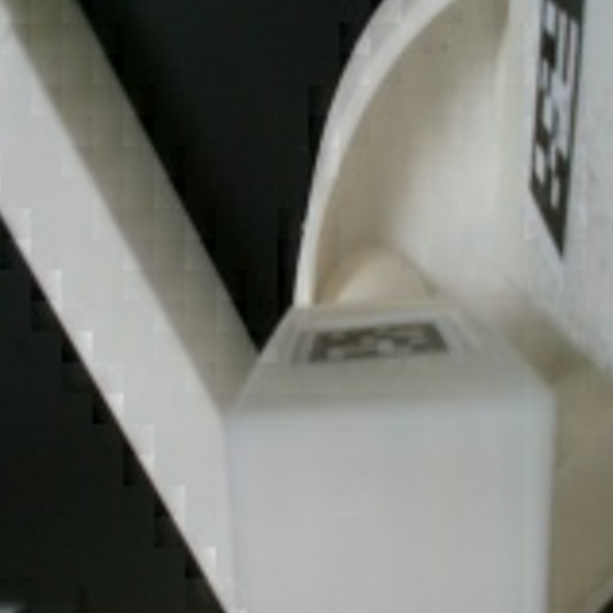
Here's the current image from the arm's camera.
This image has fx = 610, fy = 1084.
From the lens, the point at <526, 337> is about 5.9 inches away.
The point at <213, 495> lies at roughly 5.7 inches from the camera.
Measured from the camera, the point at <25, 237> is 5.4 inches away.
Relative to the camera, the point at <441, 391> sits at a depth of 2.5 inches.
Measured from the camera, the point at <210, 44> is 6.1 inches away.
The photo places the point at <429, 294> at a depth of 5.8 inches.
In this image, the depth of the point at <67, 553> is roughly 7.6 inches.
